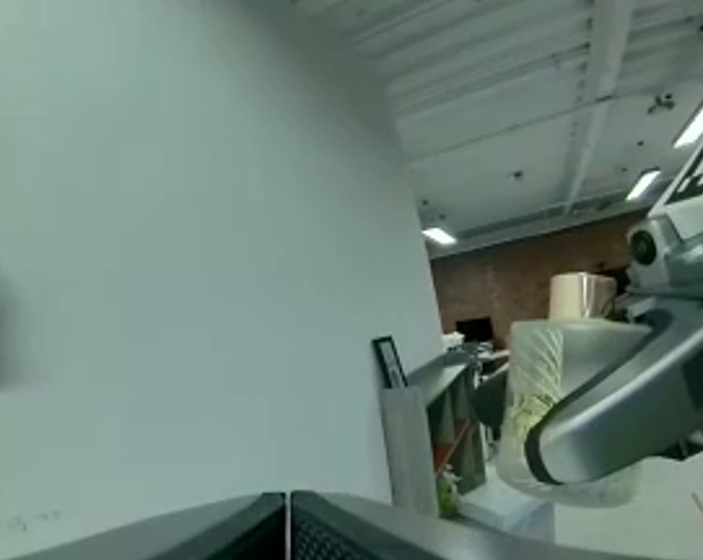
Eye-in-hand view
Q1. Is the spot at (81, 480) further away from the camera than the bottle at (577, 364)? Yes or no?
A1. yes

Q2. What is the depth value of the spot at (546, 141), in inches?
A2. Its depth is about 124.4 inches.

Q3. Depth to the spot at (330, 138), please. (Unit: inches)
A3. I'd say 47.4 inches.

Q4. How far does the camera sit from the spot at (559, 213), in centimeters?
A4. It's roughly 495.4 centimeters from the lens.

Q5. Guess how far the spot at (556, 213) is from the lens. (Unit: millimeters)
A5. I'd estimate 4958 millimeters.

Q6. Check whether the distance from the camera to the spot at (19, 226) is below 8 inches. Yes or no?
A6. no

